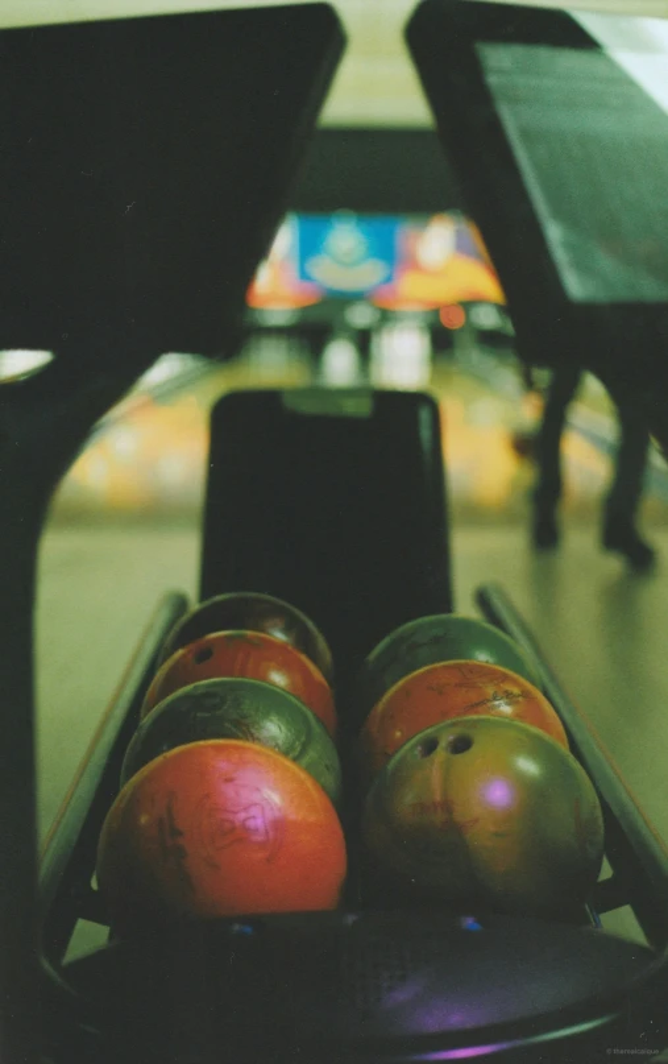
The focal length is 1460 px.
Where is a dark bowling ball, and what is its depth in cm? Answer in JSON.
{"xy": [237, 724], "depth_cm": 140.4}
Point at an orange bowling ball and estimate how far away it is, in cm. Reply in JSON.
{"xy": [219, 837], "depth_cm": 130.7}
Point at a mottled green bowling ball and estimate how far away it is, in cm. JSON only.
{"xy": [486, 819], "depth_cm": 133.4}
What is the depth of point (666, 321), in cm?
113.0
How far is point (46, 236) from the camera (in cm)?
118.7
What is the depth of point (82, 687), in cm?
209.4
